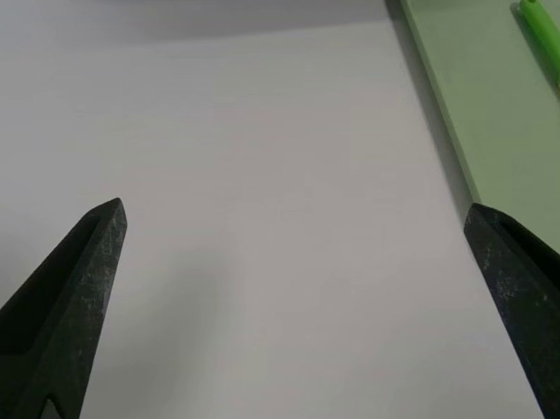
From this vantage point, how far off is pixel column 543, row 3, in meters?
0.369

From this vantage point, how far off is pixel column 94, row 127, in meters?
0.293

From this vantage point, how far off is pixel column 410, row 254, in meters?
0.277

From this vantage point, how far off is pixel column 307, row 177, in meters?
0.292

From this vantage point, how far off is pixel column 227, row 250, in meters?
0.268

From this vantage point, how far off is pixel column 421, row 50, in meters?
0.328

